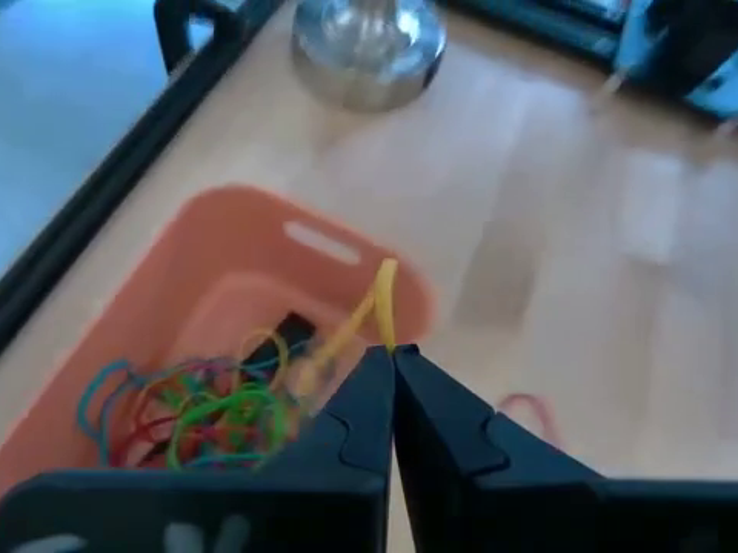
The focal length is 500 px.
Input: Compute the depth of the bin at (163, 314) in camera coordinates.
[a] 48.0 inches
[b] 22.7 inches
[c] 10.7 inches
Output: c
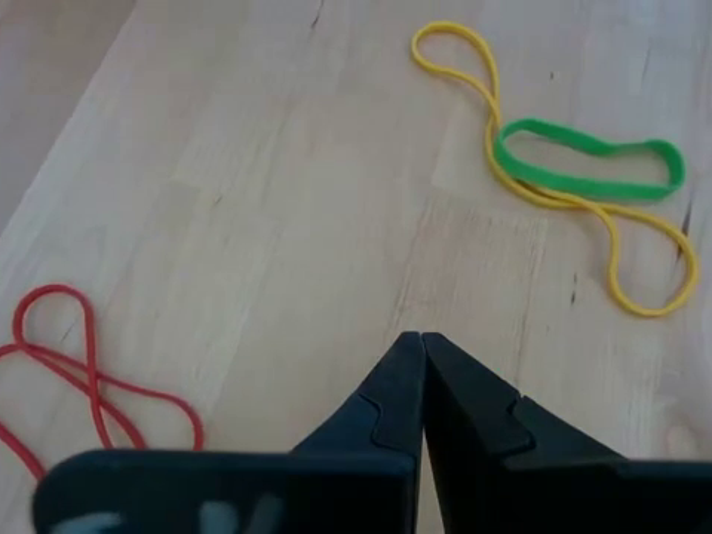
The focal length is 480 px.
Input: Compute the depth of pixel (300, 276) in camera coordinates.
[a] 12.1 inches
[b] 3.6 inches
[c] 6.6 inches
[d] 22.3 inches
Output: c
